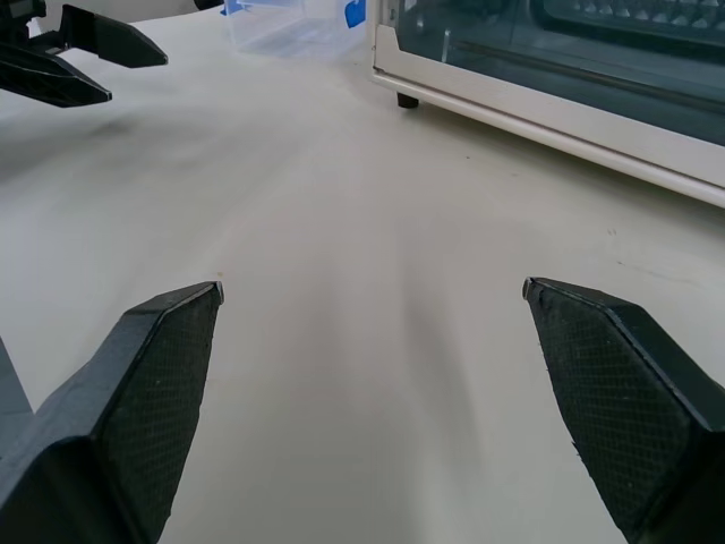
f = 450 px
> Is it the case that point 111,282 is closer to the camera than point 195,307?
no
> Please estimate how far point 577,399 lies from point 647,392. [mm]
18
> Give me the depth of point 577,399. [mm]
80
> need distance point 195,307 to point 408,476
[mm]
90
> What is the distance between the camera and point 647,392, in mm?
63
